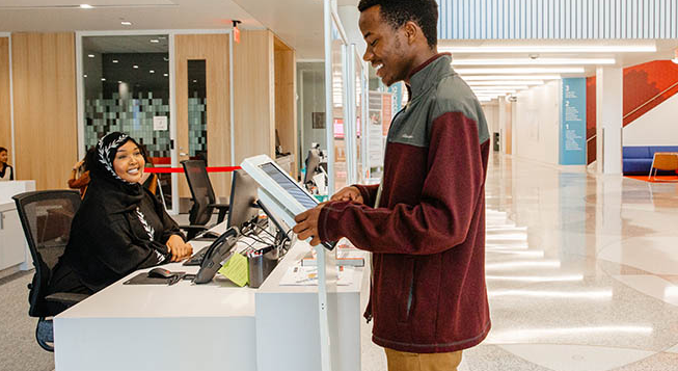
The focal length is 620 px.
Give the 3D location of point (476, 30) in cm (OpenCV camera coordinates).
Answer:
(270, -305, 1224)

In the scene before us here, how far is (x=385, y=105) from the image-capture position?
371 inches

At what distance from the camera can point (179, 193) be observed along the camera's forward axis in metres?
10.8

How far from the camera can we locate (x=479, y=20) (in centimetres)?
1216

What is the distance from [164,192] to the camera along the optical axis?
10903mm

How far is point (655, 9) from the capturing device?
476 inches

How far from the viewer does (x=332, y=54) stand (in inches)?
88.9

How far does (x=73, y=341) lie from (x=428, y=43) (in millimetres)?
1749

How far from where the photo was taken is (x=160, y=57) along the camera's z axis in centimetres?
1072

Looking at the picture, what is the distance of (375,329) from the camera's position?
5.15 feet

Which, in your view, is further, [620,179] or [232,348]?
[620,179]

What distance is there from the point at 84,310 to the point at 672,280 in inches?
200

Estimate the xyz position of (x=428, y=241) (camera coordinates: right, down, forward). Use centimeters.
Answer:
(19, 12, 135)

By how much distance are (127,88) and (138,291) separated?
868 cm

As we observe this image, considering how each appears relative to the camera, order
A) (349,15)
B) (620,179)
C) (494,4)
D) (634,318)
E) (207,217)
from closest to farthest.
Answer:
(634,318) < (207,217) < (349,15) < (494,4) < (620,179)

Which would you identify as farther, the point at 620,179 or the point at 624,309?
the point at 620,179

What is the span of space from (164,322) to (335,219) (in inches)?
47.6

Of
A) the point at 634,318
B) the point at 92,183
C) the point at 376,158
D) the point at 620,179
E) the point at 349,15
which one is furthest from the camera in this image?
the point at 620,179

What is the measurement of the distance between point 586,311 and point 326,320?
353 cm

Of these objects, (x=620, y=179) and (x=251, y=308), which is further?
(x=620, y=179)

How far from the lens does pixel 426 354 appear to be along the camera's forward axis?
5.02ft

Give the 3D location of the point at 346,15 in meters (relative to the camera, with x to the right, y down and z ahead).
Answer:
(0.11, -2.65, 9.66)

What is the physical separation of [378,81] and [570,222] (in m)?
7.58
